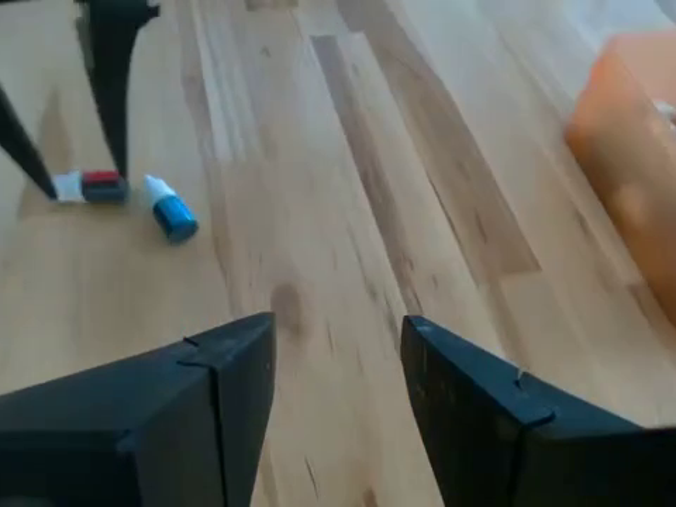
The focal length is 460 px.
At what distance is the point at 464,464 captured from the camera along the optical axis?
0.077 m

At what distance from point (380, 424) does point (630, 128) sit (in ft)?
0.734

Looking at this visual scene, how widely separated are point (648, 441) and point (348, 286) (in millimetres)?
220

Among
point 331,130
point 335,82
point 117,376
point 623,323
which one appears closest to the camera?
point 117,376

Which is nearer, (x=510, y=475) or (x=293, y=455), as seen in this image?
(x=510, y=475)

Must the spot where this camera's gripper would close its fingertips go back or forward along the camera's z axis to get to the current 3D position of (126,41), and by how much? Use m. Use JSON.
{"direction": "forward", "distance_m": 0.073}

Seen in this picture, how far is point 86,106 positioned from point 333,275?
0.213 m

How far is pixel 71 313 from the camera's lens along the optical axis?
0.236 m

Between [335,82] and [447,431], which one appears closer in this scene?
[447,431]

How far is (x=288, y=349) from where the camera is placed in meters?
0.239

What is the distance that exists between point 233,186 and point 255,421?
224mm

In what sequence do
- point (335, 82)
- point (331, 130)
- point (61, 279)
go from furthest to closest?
1. point (335, 82)
2. point (331, 130)
3. point (61, 279)

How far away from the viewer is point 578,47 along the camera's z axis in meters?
0.385

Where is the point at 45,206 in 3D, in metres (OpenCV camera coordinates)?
(-0.180, -0.029, 0.266)

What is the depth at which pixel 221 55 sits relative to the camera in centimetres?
34.3

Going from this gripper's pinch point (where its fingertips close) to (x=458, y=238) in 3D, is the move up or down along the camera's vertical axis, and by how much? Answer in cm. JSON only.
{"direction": "up", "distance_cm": 2.8}

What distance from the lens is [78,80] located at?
0.317 meters

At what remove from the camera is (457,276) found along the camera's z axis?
0.271 m

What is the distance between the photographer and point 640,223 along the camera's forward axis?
0.283 meters

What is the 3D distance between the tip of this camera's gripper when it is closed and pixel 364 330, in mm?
142

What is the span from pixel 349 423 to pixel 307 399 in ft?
0.078

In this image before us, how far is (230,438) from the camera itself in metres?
0.065

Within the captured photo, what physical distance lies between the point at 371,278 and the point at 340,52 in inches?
7.64

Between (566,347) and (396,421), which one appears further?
(566,347)

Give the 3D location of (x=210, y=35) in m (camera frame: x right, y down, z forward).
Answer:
(-0.101, -0.172, 0.353)

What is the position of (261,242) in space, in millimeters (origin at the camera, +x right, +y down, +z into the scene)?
(-46, -6, 269)

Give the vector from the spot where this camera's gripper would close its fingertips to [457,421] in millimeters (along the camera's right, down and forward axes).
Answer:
(18, 9, -31)
